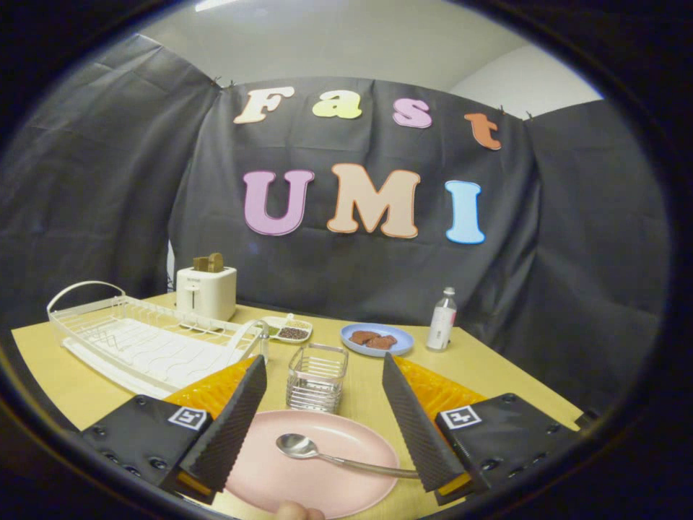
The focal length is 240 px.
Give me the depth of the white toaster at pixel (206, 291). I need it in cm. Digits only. 46.8
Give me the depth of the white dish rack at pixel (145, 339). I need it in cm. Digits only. 33.4
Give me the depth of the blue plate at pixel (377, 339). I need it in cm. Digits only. 60.9
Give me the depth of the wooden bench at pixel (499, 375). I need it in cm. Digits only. 41.2
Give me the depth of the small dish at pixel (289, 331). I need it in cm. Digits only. 59.3
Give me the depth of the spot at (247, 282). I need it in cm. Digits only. 88.8
